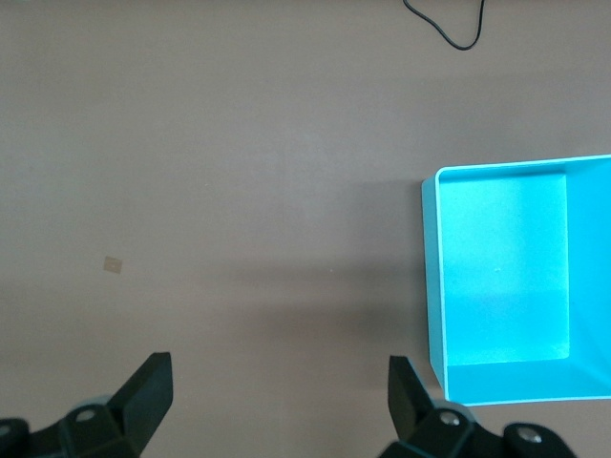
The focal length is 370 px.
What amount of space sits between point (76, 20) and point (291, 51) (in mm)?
338

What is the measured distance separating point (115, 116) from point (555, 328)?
0.770 meters

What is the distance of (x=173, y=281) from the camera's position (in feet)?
1.946

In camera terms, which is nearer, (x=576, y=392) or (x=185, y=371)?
(x=576, y=392)

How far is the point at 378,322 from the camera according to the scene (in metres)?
0.587

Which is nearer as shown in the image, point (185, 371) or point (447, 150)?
point (447, 150)

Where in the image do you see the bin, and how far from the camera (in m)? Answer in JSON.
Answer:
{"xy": [431, 287], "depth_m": 0.534}

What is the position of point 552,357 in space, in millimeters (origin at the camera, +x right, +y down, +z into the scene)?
(387, 201, 580)

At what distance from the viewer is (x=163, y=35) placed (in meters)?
0.566

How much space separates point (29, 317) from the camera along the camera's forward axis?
23.84 inches

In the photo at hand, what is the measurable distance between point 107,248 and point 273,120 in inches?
13.25

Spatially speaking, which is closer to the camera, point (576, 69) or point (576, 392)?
point (576, 392)

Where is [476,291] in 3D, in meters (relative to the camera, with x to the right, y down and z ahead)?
(0.265, 0.096, 0.578)

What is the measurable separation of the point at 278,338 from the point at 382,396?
193 mm

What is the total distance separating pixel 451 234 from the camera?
57.2cm

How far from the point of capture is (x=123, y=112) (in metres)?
0.576

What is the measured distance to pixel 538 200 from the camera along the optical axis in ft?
1.852

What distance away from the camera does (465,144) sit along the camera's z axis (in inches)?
22.16
